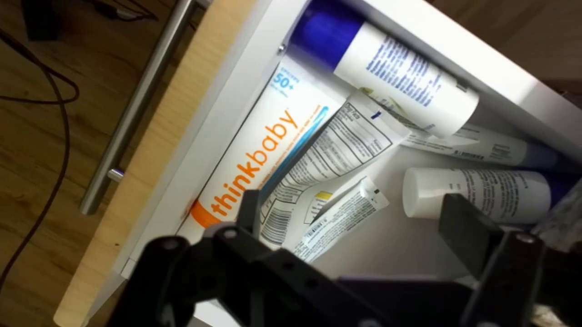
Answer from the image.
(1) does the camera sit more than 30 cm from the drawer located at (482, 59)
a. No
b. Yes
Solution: a
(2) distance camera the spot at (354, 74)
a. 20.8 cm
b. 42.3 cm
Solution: a
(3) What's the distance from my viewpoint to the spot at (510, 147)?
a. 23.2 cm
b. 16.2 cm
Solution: a
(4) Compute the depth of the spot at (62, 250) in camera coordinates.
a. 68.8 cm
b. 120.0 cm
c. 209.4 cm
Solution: b
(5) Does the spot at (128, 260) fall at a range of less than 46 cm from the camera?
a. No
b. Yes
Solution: b
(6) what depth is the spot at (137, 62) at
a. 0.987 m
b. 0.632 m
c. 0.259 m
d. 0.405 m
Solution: a
